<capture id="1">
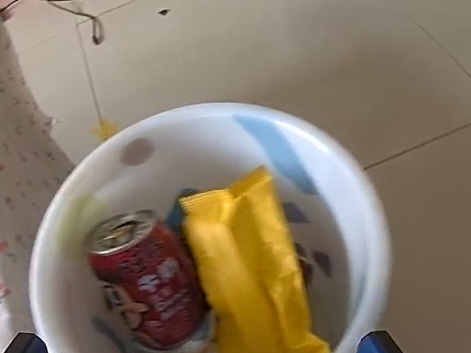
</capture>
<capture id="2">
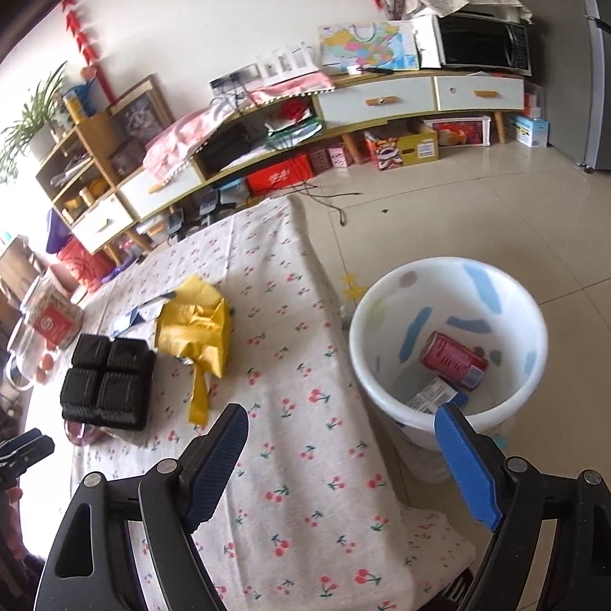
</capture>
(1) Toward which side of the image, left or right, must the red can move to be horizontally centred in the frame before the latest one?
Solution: right
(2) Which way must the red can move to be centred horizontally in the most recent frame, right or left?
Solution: left
